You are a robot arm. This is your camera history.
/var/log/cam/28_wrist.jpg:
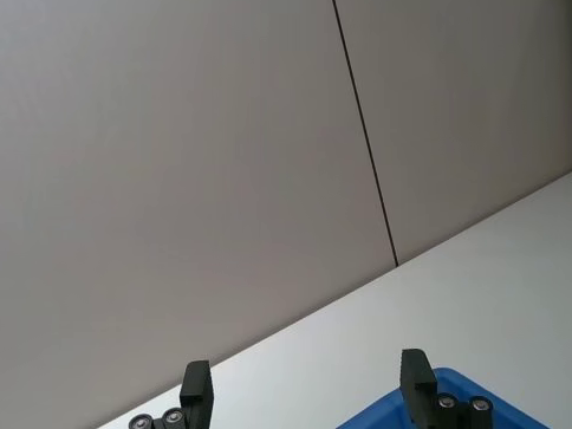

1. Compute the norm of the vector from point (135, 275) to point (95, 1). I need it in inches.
About 10.7 inches
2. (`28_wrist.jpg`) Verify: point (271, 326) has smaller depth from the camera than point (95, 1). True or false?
False
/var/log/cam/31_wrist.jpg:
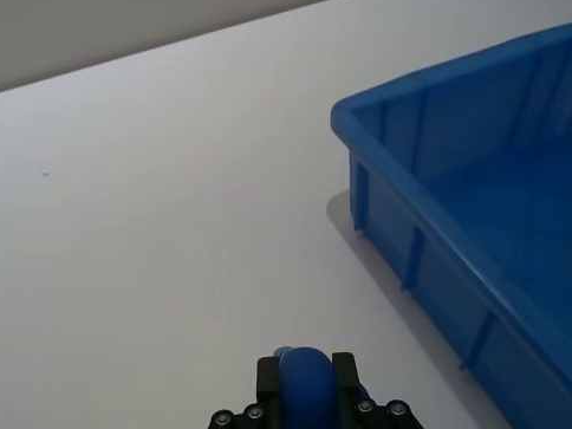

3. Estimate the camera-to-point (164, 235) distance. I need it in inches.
About 10.6 inches
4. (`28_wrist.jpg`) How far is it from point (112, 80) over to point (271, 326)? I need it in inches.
About 13.2 inches
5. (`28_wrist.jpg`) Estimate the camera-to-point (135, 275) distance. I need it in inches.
About 19.2 inches
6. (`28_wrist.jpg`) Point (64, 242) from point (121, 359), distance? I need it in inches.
About 5.6 inches
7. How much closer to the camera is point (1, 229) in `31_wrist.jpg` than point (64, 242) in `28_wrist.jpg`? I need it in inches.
6.7 inches
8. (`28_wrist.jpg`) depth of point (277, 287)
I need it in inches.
About 22.6 inches
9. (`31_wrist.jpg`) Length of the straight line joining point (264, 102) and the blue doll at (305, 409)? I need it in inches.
About 10.0 inches
